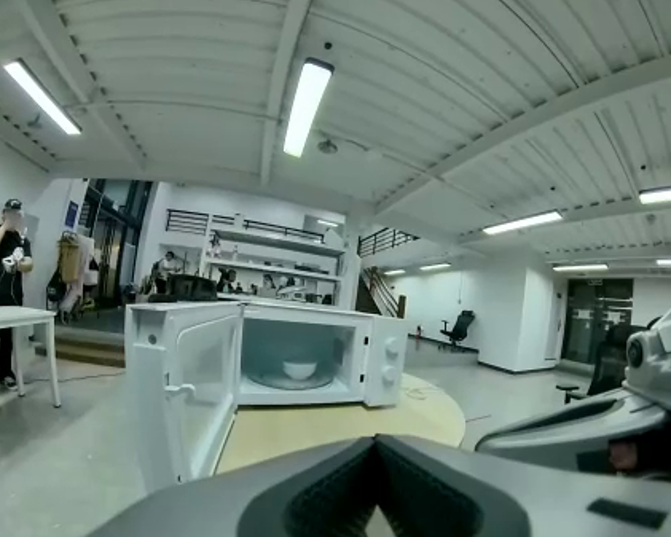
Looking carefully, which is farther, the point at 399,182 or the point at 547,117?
the point at 399,182

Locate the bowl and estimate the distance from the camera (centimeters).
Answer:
(295, 373), 63.1 centimeters

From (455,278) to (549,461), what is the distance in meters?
6.058

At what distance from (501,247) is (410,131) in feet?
12.518

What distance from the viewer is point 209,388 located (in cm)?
32.4

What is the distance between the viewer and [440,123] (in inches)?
84.93

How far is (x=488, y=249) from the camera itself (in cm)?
488.6

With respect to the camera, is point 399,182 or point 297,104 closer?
point 297,104

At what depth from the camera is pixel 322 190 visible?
402.4 cm

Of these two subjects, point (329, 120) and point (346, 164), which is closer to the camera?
point (329, 120)

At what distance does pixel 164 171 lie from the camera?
131.17 inches

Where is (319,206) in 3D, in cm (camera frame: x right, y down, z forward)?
(-26.7, -101.5, 400.5)

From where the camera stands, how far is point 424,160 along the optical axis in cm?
282.7

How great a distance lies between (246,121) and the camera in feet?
8.283

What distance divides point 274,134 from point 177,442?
2857mm

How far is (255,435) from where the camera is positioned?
0.391 meters

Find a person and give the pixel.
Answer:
[5,254]

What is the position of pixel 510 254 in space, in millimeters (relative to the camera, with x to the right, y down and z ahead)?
(3830, -461, 4570)

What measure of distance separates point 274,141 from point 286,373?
278.1cm
